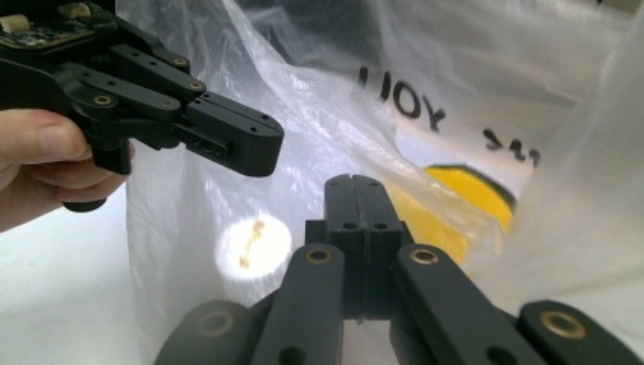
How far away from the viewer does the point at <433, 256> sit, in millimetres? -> Its depth is about 69mm.
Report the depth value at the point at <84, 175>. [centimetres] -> Roughly 16.4cm.
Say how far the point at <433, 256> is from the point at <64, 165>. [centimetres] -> Roughly 17.7cm in a straight line.
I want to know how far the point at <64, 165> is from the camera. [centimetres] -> The depth is 16.0cm.
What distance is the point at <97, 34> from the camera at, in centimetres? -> Around 14.2cm.
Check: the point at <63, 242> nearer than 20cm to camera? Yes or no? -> no
